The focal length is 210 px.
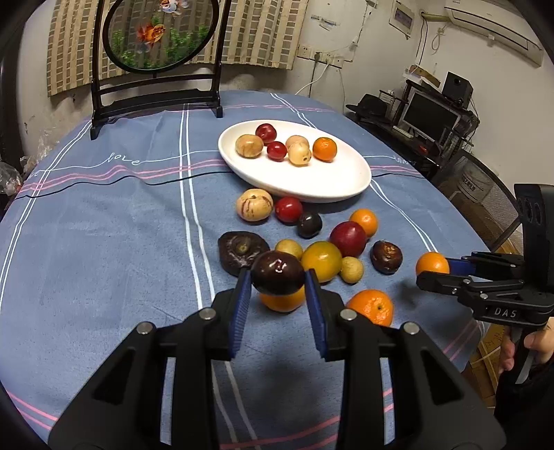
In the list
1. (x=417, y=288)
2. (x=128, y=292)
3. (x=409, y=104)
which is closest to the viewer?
(x=128, y=292)

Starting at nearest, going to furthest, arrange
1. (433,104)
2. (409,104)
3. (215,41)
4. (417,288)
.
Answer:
1. (417,288)
2. (215,41)
3. (433,104)
4. (409,104)

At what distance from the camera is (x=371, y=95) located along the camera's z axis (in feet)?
3.672

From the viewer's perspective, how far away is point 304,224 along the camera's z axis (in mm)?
231

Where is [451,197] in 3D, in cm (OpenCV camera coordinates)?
(102.6, -13.1, 92.9)

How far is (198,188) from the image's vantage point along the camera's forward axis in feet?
0.882

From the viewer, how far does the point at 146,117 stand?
423 mm

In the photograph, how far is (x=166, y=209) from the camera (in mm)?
218

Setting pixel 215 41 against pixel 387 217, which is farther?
pixel 215 41

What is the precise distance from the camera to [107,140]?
0.329 meters

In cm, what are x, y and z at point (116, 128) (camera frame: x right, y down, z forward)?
(-38.4, -21.9, 36.9)

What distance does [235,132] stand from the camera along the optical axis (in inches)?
13.88

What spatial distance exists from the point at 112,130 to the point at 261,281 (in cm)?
52.2

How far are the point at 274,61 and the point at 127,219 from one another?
1110 millimetres

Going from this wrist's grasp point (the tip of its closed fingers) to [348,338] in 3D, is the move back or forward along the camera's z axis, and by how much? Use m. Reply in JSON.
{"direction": "back", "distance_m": 0.067}

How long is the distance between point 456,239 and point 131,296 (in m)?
0.482

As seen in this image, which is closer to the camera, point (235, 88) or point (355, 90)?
point (235, 88)

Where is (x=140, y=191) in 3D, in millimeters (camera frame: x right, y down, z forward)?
(-170, -36, 227)

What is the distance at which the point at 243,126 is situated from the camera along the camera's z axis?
37.0 cm

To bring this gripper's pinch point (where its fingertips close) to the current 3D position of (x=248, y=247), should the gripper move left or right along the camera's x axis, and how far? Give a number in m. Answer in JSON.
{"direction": "left", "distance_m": 0.025}

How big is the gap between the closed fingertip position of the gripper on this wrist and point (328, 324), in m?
0.063

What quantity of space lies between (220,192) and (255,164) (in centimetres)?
8.2

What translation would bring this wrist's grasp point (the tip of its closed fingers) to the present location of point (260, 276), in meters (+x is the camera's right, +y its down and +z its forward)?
(-0.008, -0.004, -0.019)

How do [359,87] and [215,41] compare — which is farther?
[359,87]

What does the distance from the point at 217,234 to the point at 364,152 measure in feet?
1.259

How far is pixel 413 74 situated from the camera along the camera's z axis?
3.225ft

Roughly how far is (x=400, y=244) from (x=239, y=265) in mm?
215
